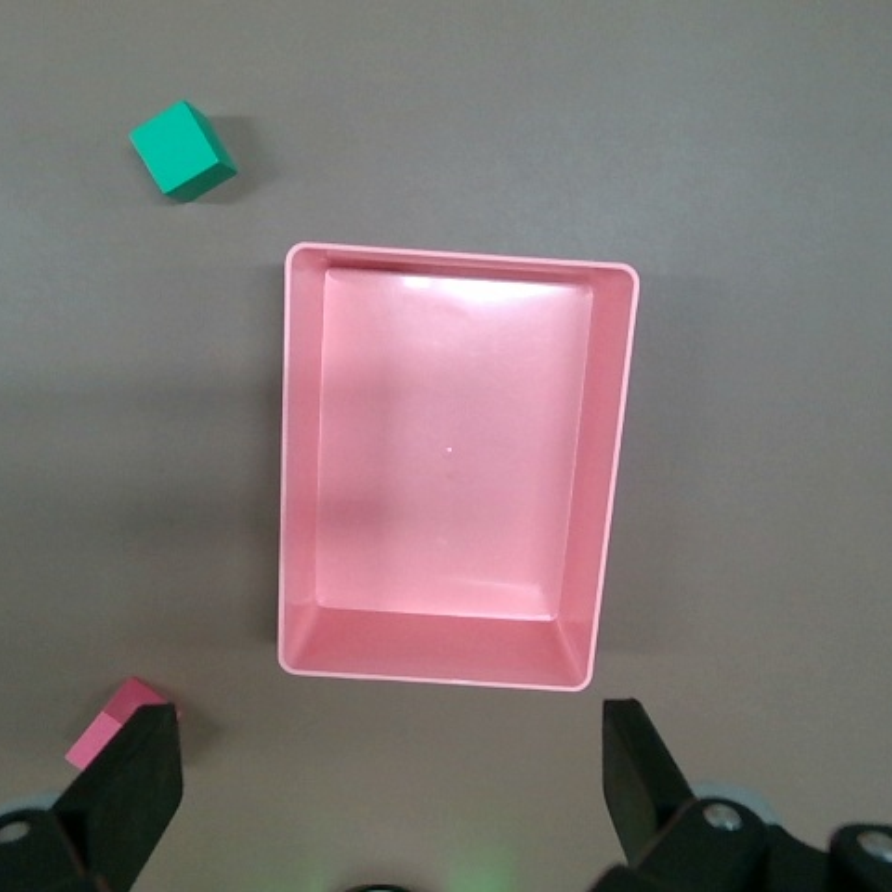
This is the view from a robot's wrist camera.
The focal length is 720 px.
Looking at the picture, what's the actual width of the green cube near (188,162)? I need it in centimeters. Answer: around 5.4 centimetres
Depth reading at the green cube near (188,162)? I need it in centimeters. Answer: around 52.1 centimetres
